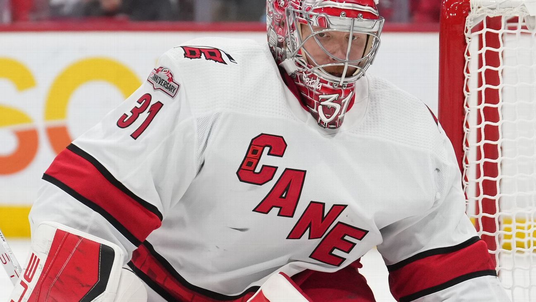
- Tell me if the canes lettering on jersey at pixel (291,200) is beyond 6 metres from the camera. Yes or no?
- no
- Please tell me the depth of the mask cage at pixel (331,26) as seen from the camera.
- approximately 2.26 metres
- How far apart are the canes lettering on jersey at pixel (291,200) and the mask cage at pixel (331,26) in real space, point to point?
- approximately 0.43 metres
